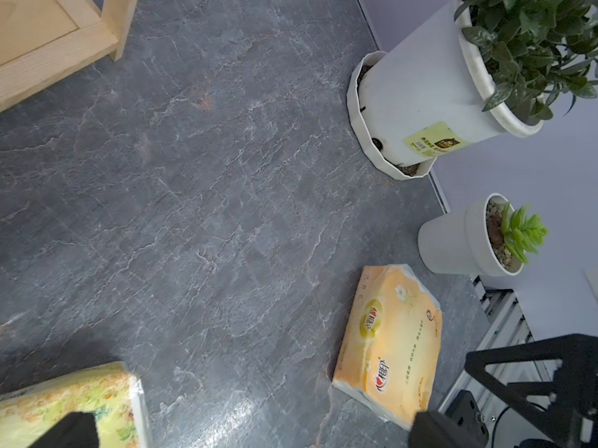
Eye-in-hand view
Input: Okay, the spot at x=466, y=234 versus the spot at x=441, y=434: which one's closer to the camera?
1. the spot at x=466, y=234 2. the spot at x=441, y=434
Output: 2
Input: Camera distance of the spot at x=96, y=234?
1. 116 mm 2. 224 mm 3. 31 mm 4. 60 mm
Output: 2
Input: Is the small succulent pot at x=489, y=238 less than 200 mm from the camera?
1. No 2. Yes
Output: 1
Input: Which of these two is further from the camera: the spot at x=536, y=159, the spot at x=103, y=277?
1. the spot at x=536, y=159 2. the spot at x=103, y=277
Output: 1
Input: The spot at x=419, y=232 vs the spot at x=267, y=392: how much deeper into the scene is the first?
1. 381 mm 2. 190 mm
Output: 2
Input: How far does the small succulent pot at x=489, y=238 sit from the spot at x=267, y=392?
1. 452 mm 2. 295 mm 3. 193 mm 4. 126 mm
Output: 2
